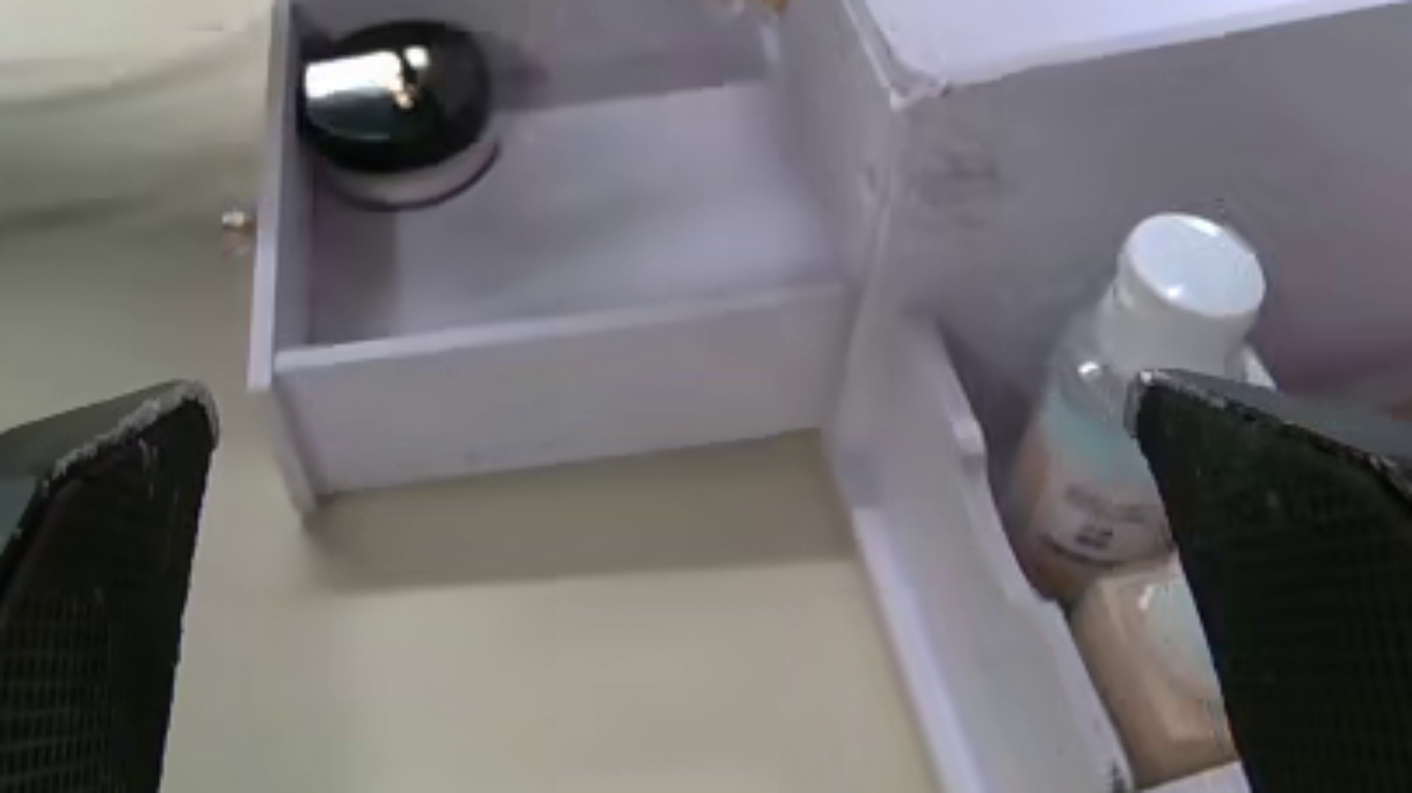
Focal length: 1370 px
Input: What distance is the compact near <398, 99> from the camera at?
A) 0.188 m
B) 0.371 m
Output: B) 0.371 m
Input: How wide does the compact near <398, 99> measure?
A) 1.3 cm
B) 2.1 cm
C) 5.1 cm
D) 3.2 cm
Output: C) 5.1 cm
